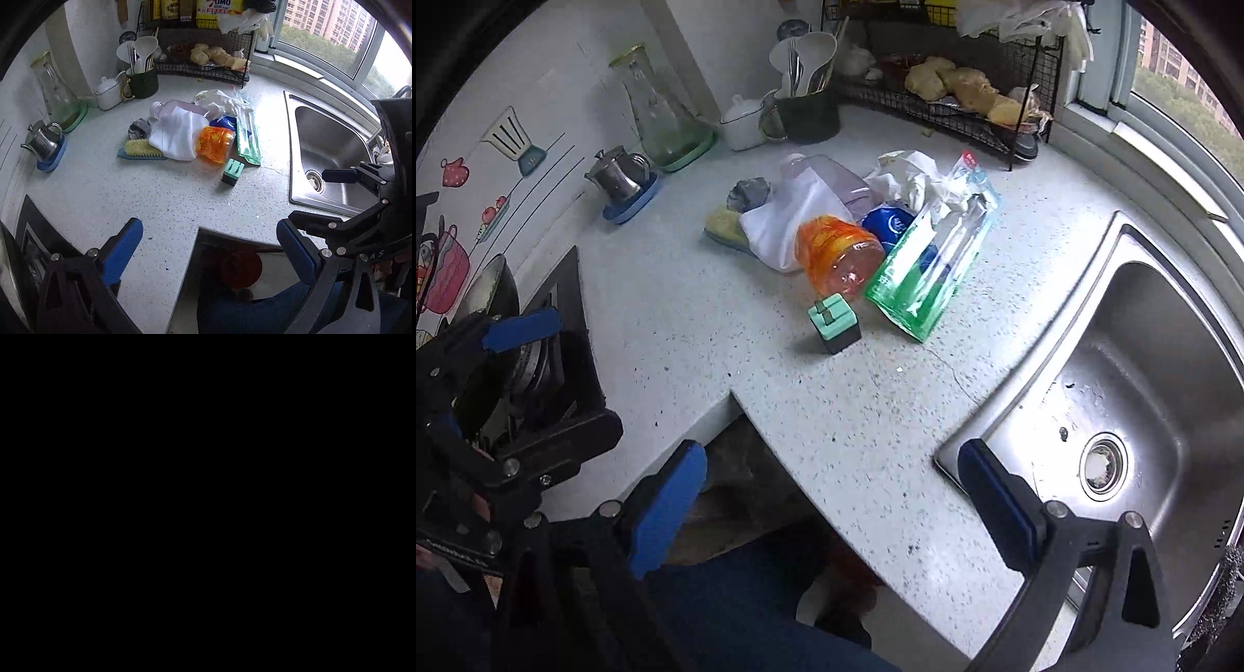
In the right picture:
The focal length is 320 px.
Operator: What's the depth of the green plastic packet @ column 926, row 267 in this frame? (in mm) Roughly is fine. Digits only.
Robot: 239
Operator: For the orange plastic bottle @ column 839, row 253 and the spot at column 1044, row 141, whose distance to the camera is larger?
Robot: spot at column 1044, row 141
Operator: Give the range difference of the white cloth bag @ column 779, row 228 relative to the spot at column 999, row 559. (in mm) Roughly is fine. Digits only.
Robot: 101
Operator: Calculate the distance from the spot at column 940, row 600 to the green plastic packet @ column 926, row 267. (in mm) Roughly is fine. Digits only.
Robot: 252
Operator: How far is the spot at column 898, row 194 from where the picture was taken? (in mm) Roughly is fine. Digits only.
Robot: 250
